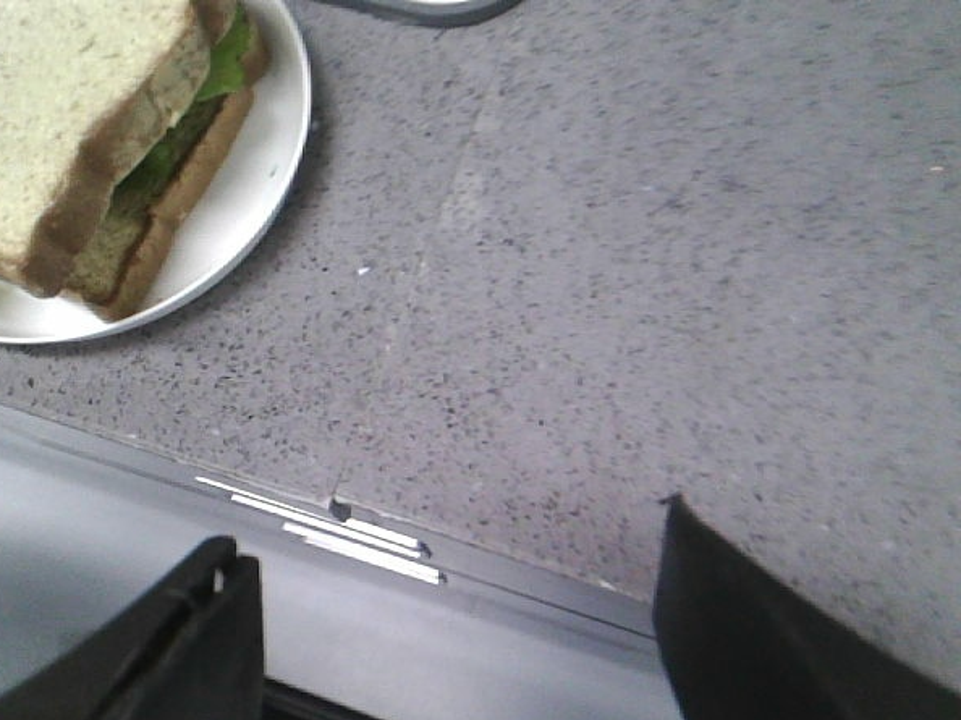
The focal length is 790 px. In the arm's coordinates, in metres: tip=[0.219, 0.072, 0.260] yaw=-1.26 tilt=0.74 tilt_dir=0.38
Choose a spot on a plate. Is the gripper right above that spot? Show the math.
Plate: at (249, 177)
Where the gripper would land: (510, 676)
Error right in the picture ≈ -0.084 m
Error up in the picture ≈ 0.171 m
Picture right, in the arm's axes = (cos(yaw), sin(yaw)) = (cos(-1.26), sin(-1.26)) = (0.306, -0.952)
Picture up, in the arm's axes = (-sin(yaw), cos(yaw)) = (0.952, 0.306)
Move = error right * picture right + error up * picture up = -0.084 * (0.306, -0.952) + 0.171 * (0.952, 0.306) = (0.137, 0.132) m
New position = tip + move = (0.219, 0.072) + (0.137, 0.132) = (0.356, 0.204) m
Length of the move = sqrt(0.137^2 + 0.132^2) = 0.190 m
Lined up (within 0.02 m)? 0.190 >= 0.02, so no
